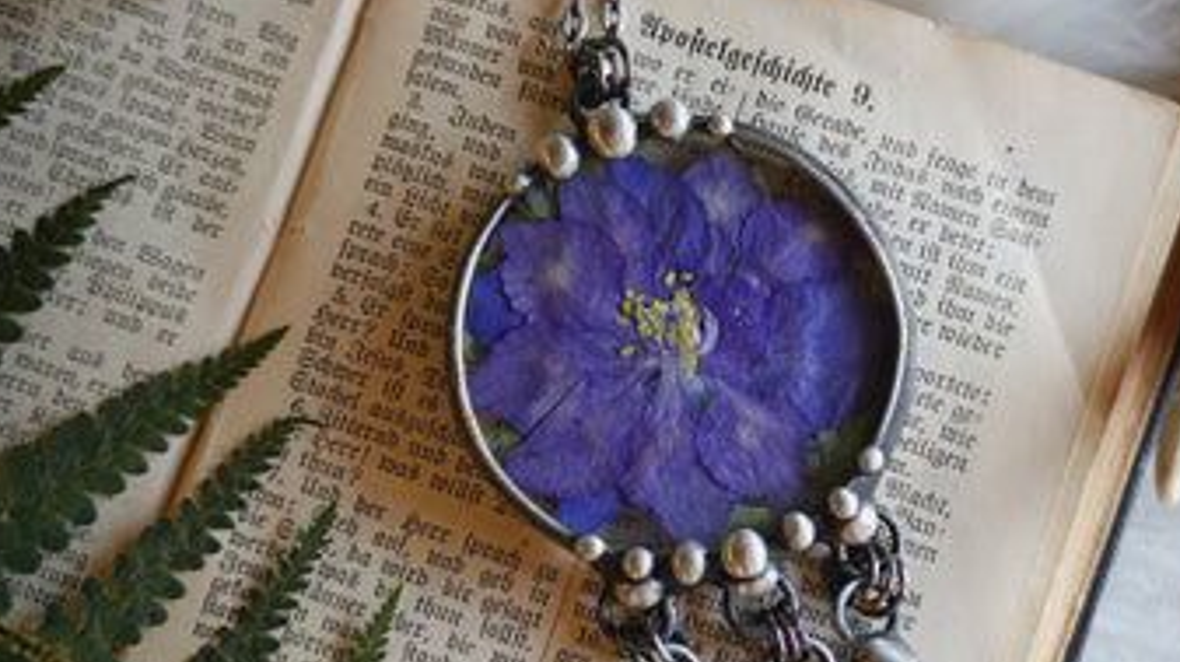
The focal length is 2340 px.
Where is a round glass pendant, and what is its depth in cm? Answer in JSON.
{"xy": [677, 338], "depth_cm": 23.2}
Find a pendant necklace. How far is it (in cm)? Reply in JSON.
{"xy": [716, 422], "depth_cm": 23.1}
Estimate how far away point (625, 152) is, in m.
0.234
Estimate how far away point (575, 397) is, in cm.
23.1
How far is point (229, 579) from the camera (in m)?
0.236
